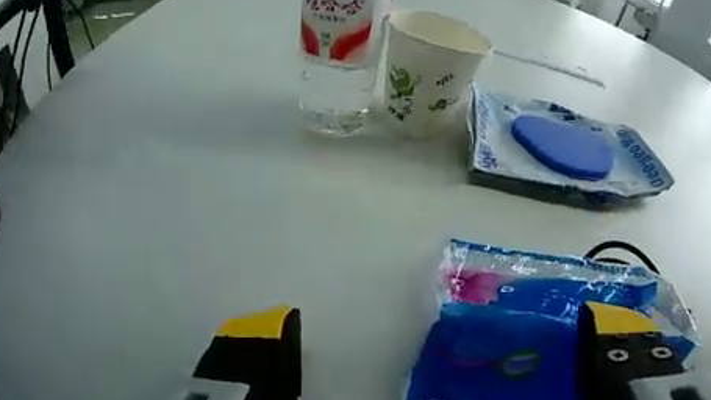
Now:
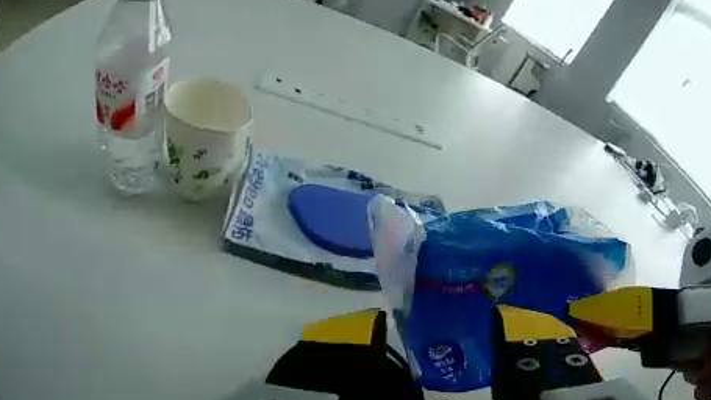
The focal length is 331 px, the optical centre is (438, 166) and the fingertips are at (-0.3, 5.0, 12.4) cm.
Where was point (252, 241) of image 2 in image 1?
[499, 169]
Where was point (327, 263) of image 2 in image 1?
[572, 185]
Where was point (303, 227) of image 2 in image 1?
[537, 154]
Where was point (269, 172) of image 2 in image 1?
[489, 105]
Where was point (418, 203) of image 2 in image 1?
[614, 132]
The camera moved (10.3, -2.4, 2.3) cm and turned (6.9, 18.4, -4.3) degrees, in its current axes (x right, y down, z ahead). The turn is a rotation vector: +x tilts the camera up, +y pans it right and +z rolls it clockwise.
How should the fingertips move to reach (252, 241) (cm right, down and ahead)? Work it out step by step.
In image 1: (499, 169)
Lens distortion: too large to triangulate
Depth ~ 21.1 cm
Right of the camera ~ -13.7 cm
Down from the camera ~ 5.5 cm
From the fingertips = (right, down, depth) - fingertips = (-13.7, 5.5, 21.1) - (-0.3, 5.0, 12.4) = (-13.4, 0.5, 8.7) cm
Is that point where the fingertips would close? no
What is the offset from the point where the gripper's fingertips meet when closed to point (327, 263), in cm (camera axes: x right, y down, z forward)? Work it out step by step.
In image 1: (572, 185)
Lens distortion: too large to triangulate
Depth ~ 23.3 cm
Right of the camera ~ -8.4 cm
Down from the camera ~ 7.4 cm
From the fingertips = (right, down, depth) - fingertips = (-8.4, 7.4, 23.3) - (-0.3, 5.0, 12.4) = (-8.1, 2.4, 10.9) cm
Is that point where the fingertips would close? no
